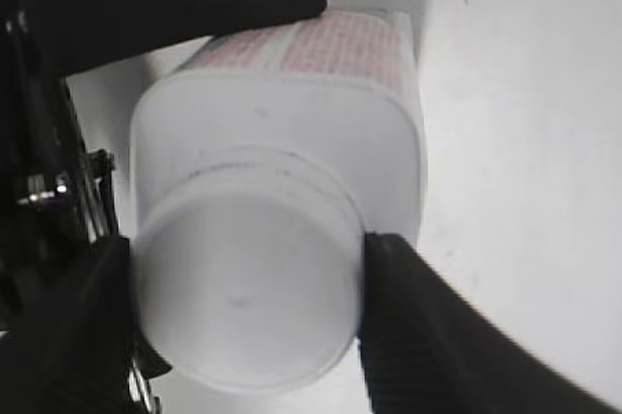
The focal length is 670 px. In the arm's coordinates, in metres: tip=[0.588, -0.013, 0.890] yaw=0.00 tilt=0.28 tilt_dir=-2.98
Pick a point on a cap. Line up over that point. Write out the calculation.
Cap: at (247, 300)
Where the gripper would land: (249, 285)
Offset right in the image ~ 0.003 m
Offset up in the image ~ 0.010 m (measured in the arm's xy plane; from this camera angle, the point appears below the landing spot)
Image right, in the arm's axes = (cos(yaw), sin(yaw)) = (cos(0.00), sin(0.00)) = (1.000, 0.000)
Image up, in the arm's axes = (-sin(yaw), cos(yaw)) = (0.000, 1.000)
Move = offset right * image right + offset up * image up = 0.003 * (1.000, 0.000) + 0.010 * (0.000, 1.000) = (0.003, 0.010) m
New position = tip + move = (0.588, -0.013) + (0.003, 0.010) = (0.591, -0.003) m
Length of the move = sqrt(0.003**2 + 0.010**2) = 0.010 m
Already lined up (within 0.02 m)? 0.010 < 0.02, so yes
